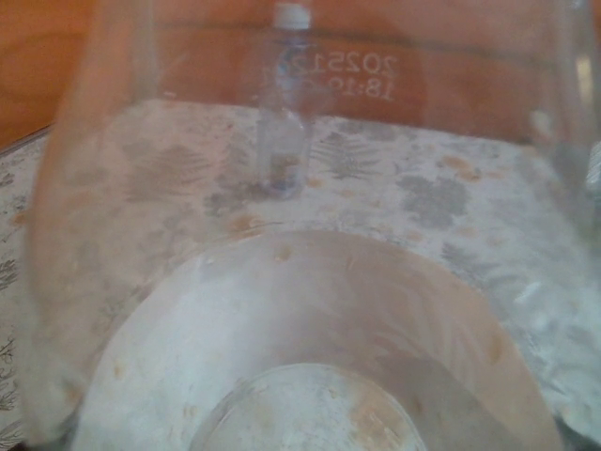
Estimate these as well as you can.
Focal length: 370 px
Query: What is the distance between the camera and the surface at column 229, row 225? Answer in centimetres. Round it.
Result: Approx. 35 centimetres
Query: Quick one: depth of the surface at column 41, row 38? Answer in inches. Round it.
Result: Approx. 20 inches
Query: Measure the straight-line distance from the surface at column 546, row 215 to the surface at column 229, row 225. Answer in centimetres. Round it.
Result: Approx. 35 centimetres
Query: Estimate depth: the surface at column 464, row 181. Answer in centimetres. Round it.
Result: Approx. 46 centimetres
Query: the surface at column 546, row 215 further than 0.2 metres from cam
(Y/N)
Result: Y
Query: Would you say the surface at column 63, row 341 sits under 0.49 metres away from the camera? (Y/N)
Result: Y
